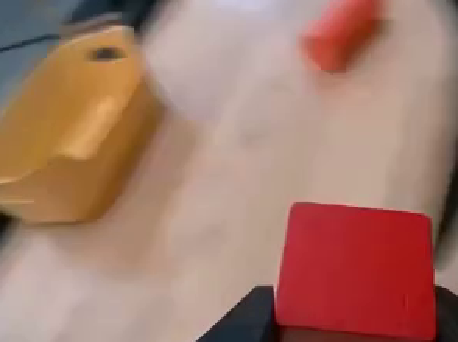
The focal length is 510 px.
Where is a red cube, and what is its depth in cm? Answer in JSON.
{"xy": [357, 291], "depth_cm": 9.5}
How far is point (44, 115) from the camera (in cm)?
41.6
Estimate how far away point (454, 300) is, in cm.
9.7
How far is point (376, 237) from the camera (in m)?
0.102
